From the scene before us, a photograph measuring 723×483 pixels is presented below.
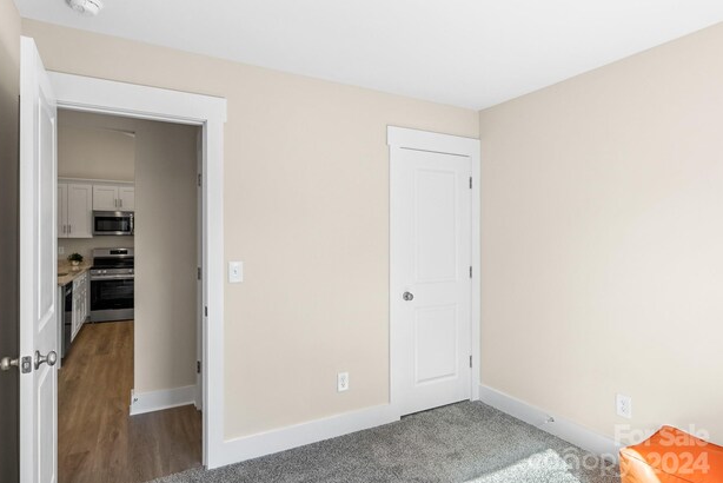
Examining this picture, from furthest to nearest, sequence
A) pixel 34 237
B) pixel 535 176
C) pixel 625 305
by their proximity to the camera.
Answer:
pixel 535 176 → pixel 625 305 → pixel 34 237

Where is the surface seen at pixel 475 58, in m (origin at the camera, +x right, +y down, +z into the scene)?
(0.66, -1.07, 2.54)

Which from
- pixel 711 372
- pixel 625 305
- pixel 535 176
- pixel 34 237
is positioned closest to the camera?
pixel 34 237

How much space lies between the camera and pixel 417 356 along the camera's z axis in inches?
131

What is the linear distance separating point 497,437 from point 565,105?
224 cm

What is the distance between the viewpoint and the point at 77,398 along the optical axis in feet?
11.9

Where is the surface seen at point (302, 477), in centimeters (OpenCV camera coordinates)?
(-33, 132, 243)

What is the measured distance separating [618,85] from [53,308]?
3.26 m

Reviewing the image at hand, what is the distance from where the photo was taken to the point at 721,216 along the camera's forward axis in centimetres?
213

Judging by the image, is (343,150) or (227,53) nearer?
(227,53)

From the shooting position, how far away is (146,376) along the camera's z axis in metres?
3.40

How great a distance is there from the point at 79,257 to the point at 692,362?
718 centimetres

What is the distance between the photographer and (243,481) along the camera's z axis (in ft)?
7.85

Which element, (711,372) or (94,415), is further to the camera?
(94,415)

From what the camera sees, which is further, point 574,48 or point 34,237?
point 574,48

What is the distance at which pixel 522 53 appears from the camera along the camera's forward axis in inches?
97.4

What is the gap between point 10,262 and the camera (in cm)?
190

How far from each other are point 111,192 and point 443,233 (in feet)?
18.7

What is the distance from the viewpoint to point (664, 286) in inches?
93.2

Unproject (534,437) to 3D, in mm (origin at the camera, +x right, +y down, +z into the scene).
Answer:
(1144, 1301, 2899)

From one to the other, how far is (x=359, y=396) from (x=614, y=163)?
221 centimetres

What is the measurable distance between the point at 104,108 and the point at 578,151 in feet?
9.14

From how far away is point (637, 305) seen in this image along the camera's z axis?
98.3 inches
